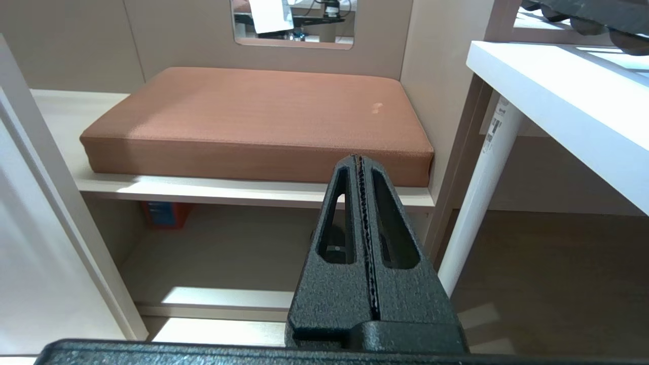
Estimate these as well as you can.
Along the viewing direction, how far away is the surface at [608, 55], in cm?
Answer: 41.7
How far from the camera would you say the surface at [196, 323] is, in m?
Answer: 0.815
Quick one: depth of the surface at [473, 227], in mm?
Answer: 539
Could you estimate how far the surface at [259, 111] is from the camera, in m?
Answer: 0.699
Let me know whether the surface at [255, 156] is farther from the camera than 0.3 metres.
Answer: yep
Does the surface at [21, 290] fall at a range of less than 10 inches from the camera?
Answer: nope
